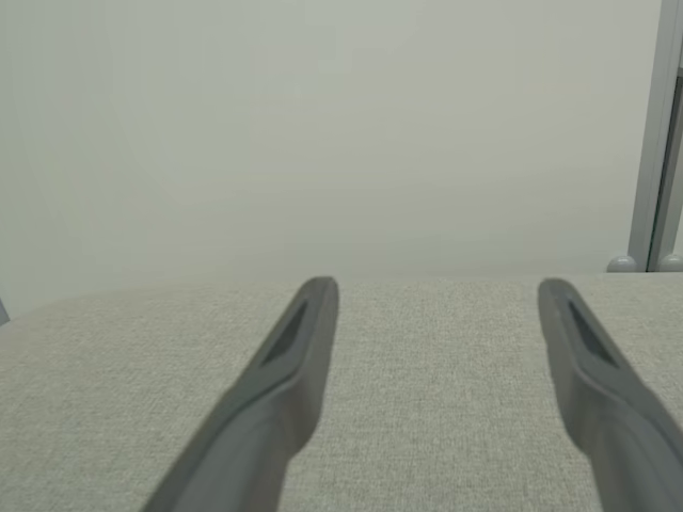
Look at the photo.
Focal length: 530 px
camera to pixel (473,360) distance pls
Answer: 12.4 inches.
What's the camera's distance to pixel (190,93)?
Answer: 28.7 inches.
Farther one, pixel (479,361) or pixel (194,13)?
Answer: Pixel (194,13).
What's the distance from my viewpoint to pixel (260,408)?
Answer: 3.0 inches.
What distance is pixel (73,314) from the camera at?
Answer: 19.3 inches.
